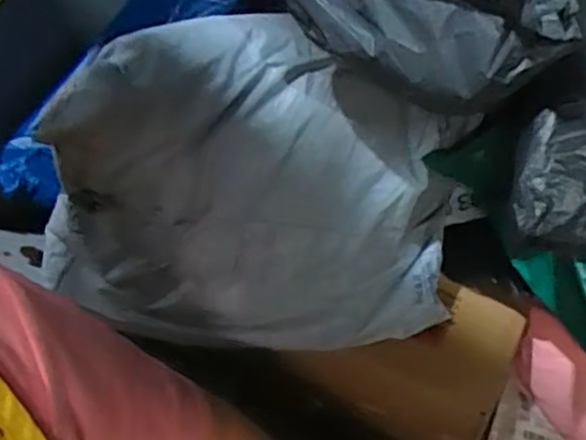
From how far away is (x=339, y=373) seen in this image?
2.051 feet

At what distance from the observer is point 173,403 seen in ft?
1.211

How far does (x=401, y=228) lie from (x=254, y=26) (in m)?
0.208

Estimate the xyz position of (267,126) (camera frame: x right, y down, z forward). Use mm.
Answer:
(-21, -76, 576)

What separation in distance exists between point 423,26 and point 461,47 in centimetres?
2.9

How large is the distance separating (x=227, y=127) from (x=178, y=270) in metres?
0.132

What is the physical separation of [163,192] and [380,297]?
0.210 m

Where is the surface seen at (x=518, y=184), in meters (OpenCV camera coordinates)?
(0.148, -0.023, 0.458)

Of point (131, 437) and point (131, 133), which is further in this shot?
point (131, 133)

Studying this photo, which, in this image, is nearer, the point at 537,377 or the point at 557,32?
the point at 557,32

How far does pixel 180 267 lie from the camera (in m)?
0.609

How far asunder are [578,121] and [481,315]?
0.775 feet

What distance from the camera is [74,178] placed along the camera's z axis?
61.5 centimetres

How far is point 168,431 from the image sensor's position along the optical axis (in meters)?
0.353

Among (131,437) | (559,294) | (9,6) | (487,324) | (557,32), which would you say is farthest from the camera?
(9,6)

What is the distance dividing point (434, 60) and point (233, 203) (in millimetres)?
211

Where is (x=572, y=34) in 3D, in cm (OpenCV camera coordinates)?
(17.2, -11.4, 43.5)

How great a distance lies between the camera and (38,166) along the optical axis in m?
0.681

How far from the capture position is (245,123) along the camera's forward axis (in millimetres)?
576

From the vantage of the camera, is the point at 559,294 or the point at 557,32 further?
the point at 559,294

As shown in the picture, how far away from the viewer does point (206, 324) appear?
61.4cm

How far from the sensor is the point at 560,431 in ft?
2.137

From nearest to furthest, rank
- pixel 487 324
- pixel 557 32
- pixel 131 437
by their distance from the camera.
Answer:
1. pixel 131 437
2. pixel 557 32
3. pixel 487 324
